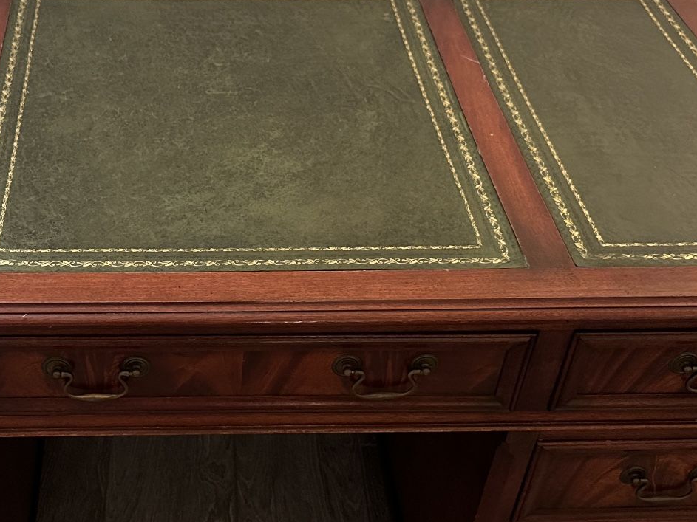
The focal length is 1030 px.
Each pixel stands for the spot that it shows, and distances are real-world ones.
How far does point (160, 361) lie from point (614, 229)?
494 mm

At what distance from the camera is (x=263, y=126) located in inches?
48.2

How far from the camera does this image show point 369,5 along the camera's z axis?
57.8 inches

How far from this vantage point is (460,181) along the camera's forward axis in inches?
46.2

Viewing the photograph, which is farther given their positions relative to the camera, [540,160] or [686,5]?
[686,5]

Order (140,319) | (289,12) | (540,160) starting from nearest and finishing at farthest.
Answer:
(140,319) → (540,160) → (289,12)

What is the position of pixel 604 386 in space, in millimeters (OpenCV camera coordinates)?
(267, 134, 1124)

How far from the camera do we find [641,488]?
124 cm

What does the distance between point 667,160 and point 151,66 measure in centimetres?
62

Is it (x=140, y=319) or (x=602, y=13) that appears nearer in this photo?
(x=140, y=319)

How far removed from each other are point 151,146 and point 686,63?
0.71 metres

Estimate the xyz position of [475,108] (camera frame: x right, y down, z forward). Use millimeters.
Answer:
(149, -181, 1289)

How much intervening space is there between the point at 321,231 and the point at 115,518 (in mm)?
898

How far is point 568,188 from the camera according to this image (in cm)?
118

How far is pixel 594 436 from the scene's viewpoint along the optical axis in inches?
46.1

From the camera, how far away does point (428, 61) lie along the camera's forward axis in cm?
137

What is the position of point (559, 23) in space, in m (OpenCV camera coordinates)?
(0.28, -0.32, 1.48)

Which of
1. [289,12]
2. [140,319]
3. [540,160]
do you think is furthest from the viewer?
[289,12]

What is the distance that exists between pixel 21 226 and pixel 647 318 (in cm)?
63

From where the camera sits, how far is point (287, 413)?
43.3 inches

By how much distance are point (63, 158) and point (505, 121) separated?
1.71ft

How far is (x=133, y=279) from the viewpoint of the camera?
993 millimetres

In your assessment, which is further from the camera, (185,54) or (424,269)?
(185,54)
